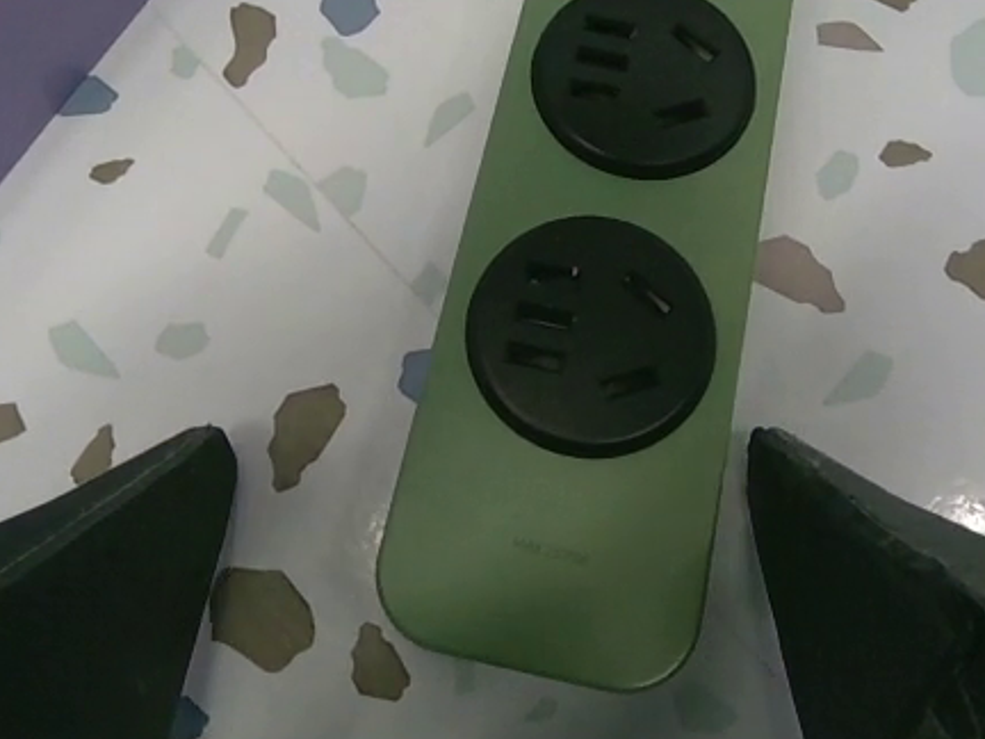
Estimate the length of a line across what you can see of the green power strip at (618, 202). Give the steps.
Real size ≈ 4.4 cm
Endpoints: (480, 180), (757, 225)
Size in the image = √((757 - 480)² + (225 - 180)²) = 281 px
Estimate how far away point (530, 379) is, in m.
0.127
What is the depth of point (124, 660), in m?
0.108
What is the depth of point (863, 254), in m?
0.169
